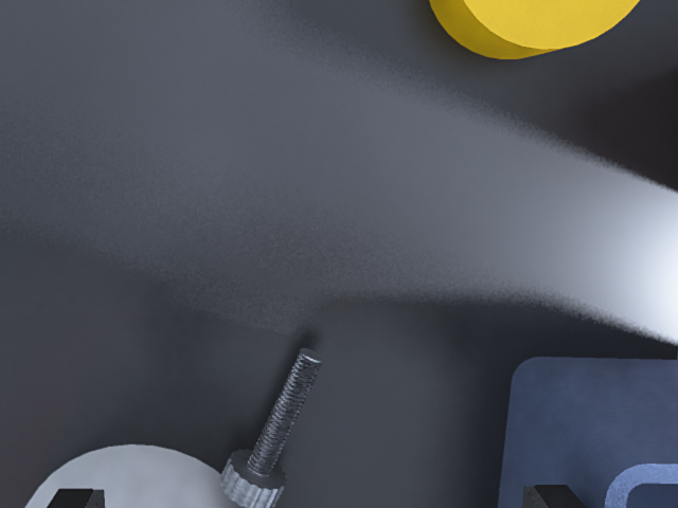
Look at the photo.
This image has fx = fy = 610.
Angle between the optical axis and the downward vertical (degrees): 13
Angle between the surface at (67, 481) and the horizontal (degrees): 90
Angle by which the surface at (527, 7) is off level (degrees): 0
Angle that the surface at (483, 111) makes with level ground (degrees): 0
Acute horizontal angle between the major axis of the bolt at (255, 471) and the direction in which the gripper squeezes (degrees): 67
